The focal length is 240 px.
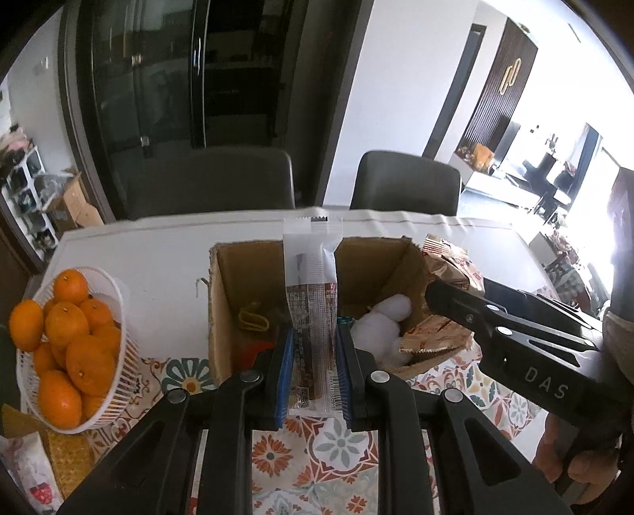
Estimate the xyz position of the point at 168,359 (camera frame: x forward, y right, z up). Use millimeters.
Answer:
(279, -204, -126)

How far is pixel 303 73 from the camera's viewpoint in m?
1.015

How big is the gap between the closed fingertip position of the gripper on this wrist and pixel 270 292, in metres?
0.180

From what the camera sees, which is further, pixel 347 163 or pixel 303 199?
pixel 303 199

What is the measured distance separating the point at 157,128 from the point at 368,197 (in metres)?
1.217

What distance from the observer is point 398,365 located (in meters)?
0.262

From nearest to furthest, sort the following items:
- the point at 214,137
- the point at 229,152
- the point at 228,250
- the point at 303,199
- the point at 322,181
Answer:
the point at 228,250, the point at 229,152, the point at 322,181, the point at 303,199, the point at 214,137

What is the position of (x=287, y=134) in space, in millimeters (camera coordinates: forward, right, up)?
(1340, -163, 836)

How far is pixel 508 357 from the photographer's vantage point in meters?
0.065

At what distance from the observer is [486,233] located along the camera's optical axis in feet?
2.007

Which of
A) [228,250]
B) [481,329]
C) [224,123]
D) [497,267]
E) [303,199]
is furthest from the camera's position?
[224,123]

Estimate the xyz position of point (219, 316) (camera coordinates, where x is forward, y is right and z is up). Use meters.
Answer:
(0.210, -0.087, -0.043)

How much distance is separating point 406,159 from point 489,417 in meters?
0.620

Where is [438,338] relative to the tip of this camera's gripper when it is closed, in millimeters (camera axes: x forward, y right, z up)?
(14, 83, -12)

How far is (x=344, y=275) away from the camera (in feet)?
1.008

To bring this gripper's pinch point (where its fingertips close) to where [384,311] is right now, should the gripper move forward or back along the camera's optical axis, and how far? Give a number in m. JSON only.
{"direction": "forward", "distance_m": 0.164}

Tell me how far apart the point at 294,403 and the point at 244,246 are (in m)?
0.159

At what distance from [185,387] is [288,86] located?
1436 millimetres

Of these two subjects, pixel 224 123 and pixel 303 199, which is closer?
pixel 303 199

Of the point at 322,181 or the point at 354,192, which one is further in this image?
the point at 322,181

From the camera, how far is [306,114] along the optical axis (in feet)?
4.055

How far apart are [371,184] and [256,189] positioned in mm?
275

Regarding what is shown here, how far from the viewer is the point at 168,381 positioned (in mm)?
262

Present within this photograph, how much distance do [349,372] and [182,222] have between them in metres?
0.470

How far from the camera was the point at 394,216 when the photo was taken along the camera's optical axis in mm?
552

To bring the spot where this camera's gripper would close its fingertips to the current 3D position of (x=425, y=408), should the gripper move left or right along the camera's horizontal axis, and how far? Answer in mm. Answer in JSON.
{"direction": "right", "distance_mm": 37}

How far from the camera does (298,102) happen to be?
1.167 metres
